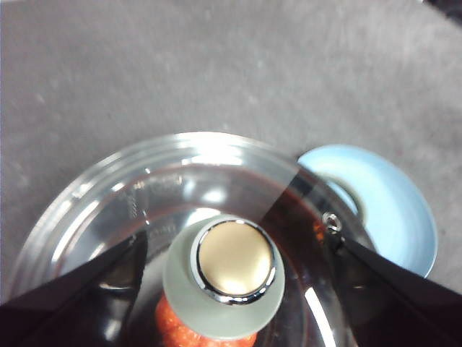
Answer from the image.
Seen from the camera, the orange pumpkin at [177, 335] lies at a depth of 0.236 metres.
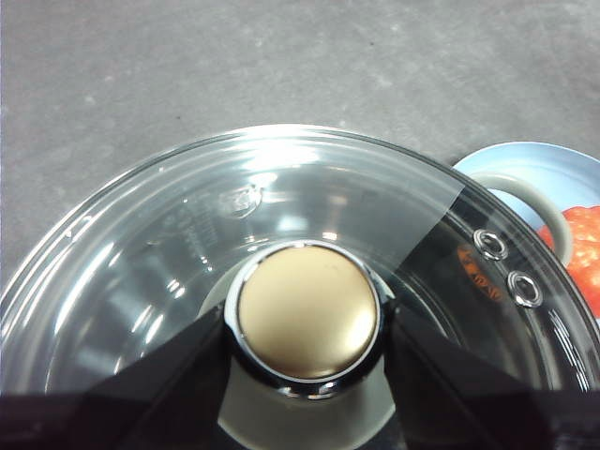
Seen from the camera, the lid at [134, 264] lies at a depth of 0.205 metres.
